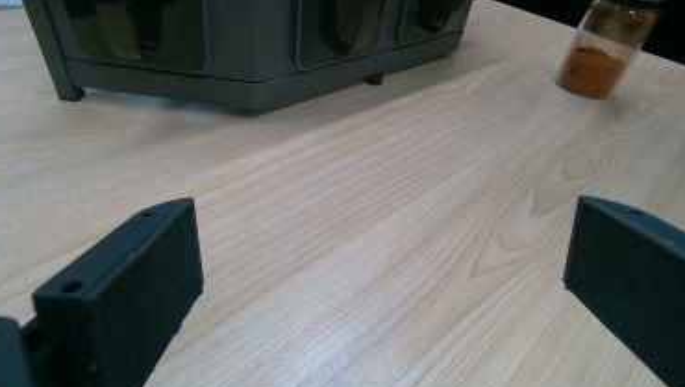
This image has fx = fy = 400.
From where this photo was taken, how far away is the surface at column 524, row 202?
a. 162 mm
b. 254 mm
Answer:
b
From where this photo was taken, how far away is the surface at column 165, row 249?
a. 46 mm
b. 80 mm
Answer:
b
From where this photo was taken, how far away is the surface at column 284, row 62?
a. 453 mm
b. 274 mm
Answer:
b
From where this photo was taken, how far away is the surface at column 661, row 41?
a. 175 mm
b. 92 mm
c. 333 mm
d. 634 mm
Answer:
d
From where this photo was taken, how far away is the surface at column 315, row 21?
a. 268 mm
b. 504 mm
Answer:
a
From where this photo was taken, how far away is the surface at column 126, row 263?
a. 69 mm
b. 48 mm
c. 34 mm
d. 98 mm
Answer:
a
